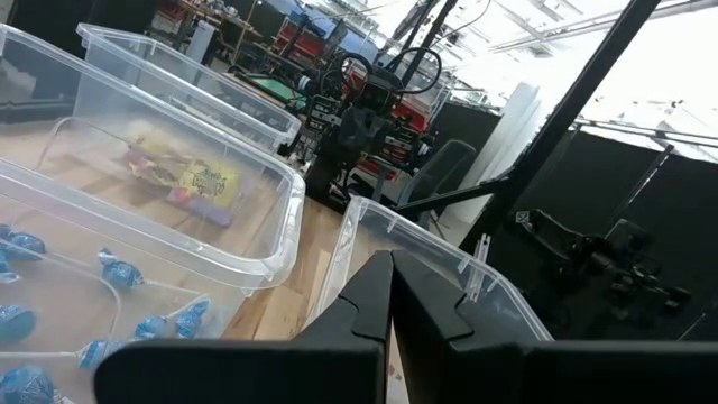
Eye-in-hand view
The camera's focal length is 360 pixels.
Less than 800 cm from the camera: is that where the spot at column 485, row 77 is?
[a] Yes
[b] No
[a] Yes
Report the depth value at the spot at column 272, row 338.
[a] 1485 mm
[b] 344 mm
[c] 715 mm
[b] 344 mm
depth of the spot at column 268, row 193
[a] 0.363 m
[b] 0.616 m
[a] 0.363 m
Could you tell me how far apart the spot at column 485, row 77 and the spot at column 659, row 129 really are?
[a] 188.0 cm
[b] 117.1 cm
[a] 188.0 cm
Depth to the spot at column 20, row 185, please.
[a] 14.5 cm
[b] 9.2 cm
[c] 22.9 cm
[a] 14.5 cm
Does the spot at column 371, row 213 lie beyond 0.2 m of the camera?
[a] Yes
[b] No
[a] Yes
